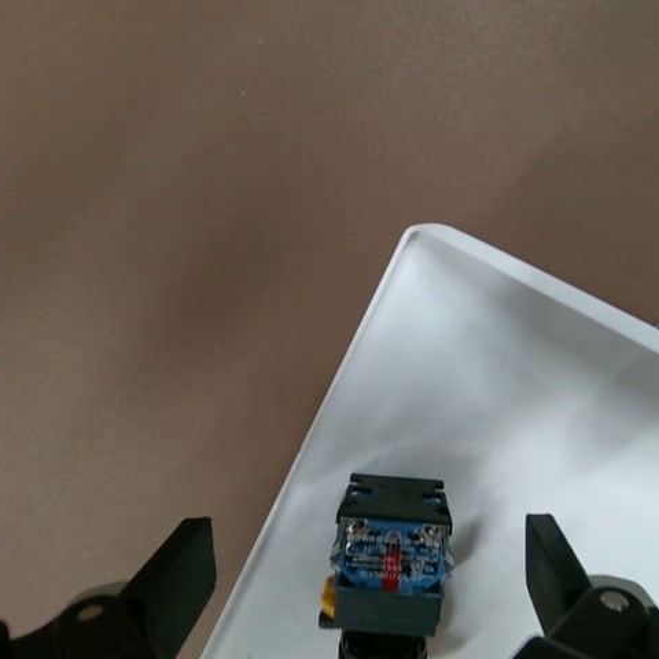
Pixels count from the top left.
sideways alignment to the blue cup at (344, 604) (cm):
Not in this picture.
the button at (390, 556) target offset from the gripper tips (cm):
right 0.7, then down 0.6, then back 0.8
